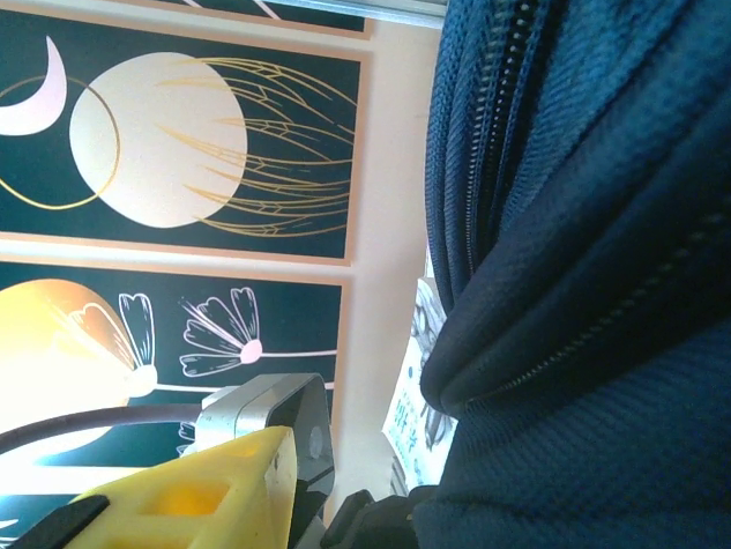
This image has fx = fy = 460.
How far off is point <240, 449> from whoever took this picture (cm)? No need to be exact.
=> Roughly 8 cm.
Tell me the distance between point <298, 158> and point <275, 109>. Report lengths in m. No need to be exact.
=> 0.08 m
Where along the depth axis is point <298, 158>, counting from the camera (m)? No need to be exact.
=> 0.70 m.
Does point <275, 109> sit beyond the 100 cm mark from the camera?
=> no
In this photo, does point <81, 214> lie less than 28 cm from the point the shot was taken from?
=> no
